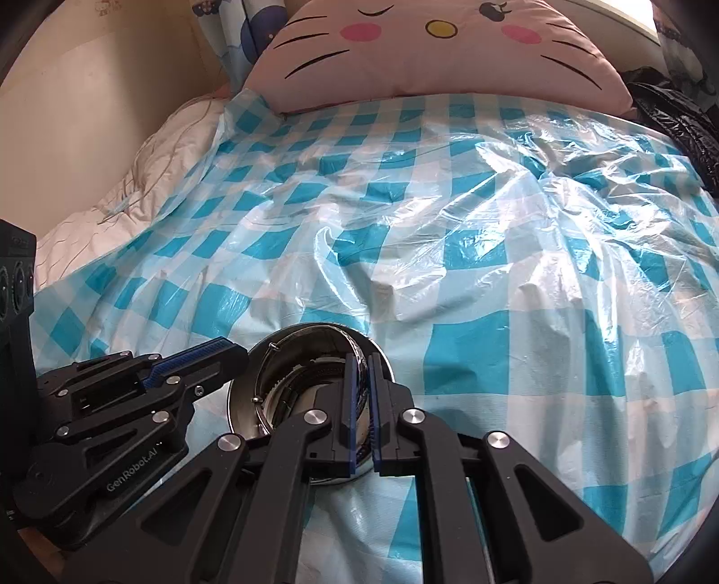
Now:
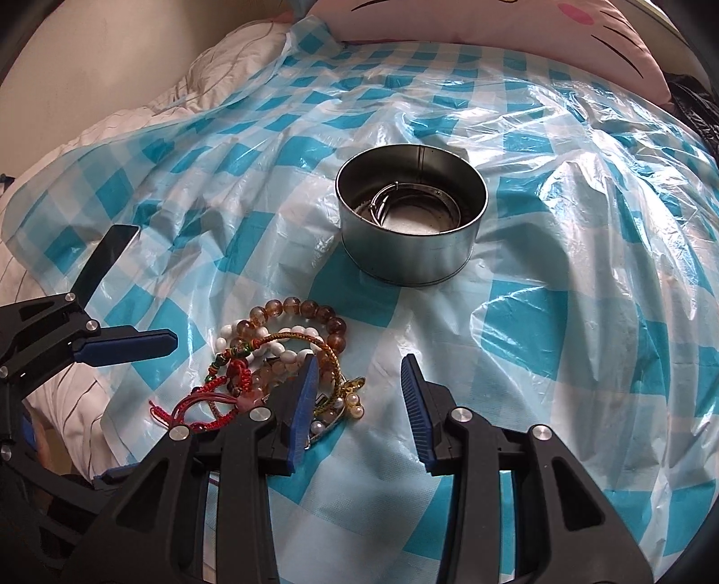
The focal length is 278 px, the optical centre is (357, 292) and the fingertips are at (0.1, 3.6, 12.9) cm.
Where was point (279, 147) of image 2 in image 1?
[197, 299]
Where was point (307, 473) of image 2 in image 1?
out of view
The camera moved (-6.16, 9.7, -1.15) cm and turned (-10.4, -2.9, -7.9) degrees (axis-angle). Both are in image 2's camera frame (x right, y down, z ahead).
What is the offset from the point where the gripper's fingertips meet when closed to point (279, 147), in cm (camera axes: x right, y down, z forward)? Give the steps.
Same point in image 1: (197, 299)
Lens distortion: too large to triangulate
Depth by eye ~ 26.5 cm
Right of the camera ~ -8.5 cm
Down from the camera ~ -15.9 cm
Offset = (right, down, depth) - fingertips = (-8.5, -15.9, 26.5) - (0.1, 3.6, 12.9) = (-8.6, -19.5, 13.6) cm
Between the fingers? no
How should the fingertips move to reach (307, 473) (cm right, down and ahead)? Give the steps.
Same point in image 1: out of view, so can't triangulate
Depth by eye ~ 11.5 cm
Right of the camera ~ -2.5 cm
Down from the camera ~ 9.0 cm
Offset = (right, down, depth) - fingertips = (-2.5, 9.0, 11.5) - (0.1, 3.6, 12.9) = (-2.6, 5.4, -1.4) cm
Between the fingers? no
